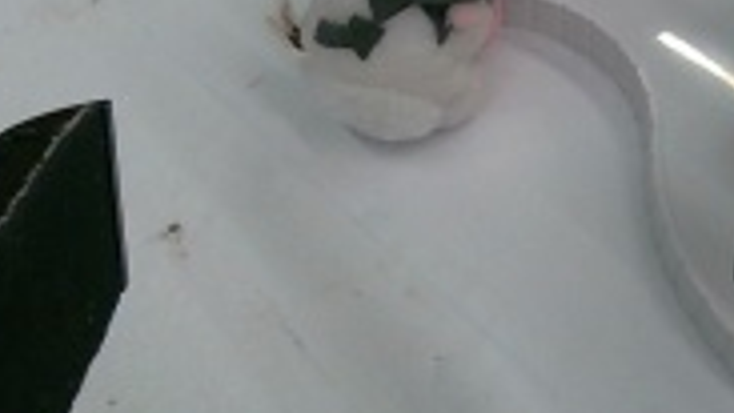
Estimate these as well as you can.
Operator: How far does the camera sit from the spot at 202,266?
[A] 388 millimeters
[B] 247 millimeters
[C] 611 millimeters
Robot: [B]
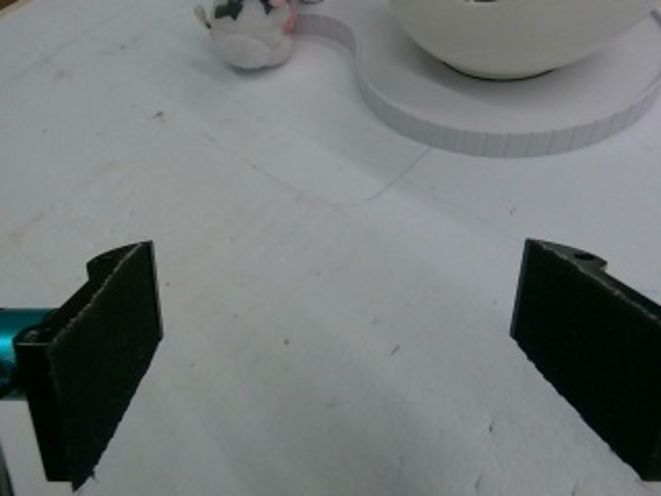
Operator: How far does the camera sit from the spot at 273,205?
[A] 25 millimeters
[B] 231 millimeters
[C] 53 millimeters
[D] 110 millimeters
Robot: [B]
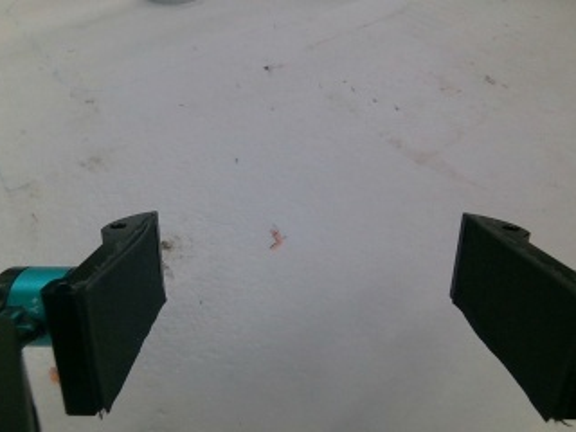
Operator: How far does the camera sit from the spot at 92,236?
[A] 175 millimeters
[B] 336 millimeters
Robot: [A]
